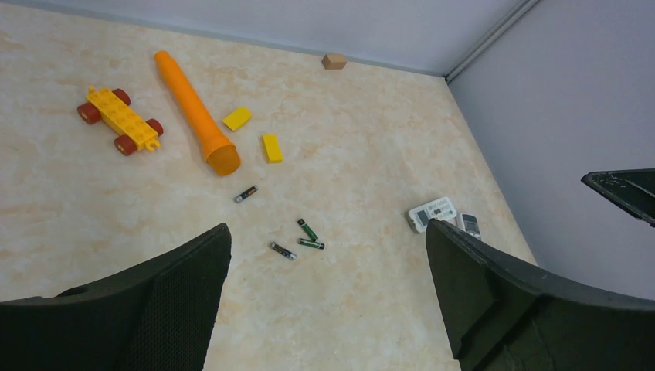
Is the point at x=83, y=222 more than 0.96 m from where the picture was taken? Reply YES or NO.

NO

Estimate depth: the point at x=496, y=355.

8.7 cm

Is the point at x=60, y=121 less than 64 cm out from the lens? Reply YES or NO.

YES

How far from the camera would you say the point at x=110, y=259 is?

40.1 cm

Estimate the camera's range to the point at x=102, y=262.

39.5 cm

